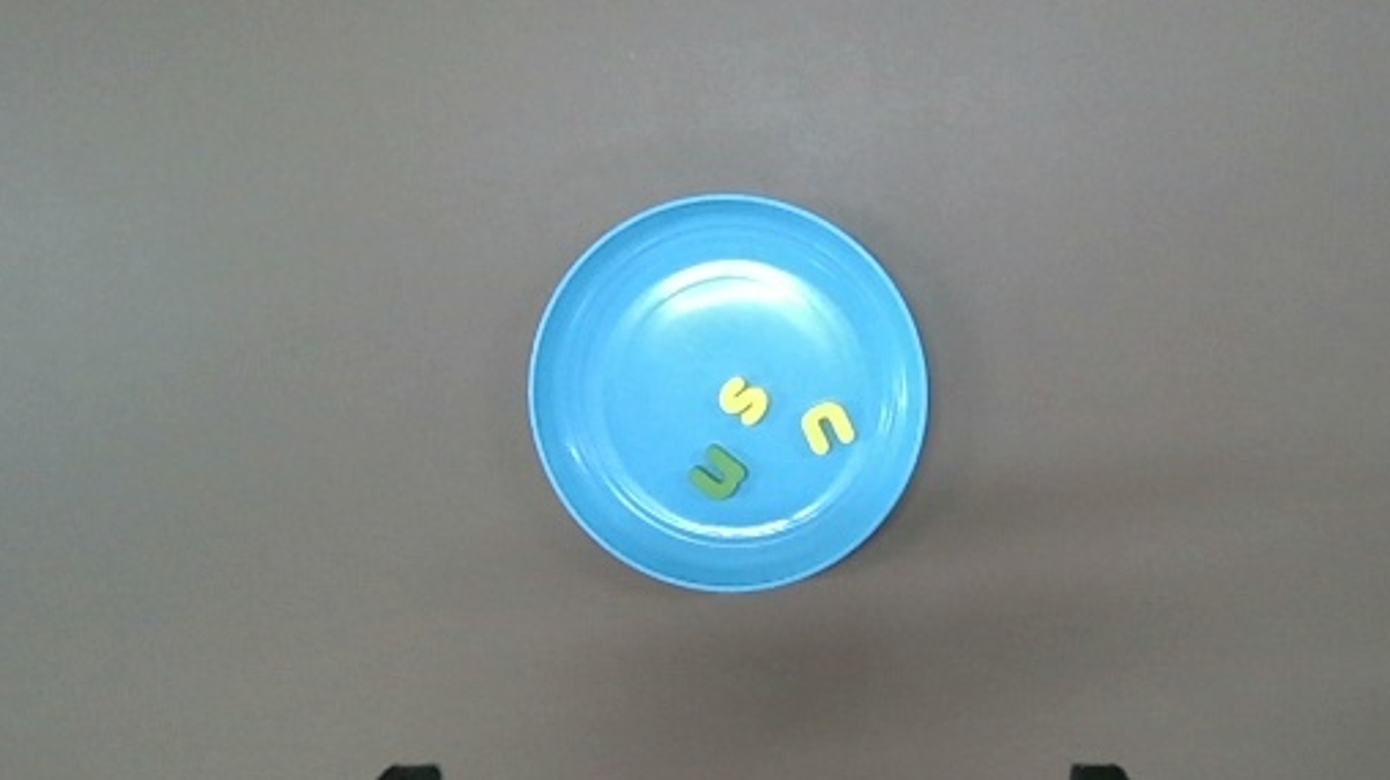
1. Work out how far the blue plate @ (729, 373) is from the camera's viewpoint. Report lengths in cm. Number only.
54.3
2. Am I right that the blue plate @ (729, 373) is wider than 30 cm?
no
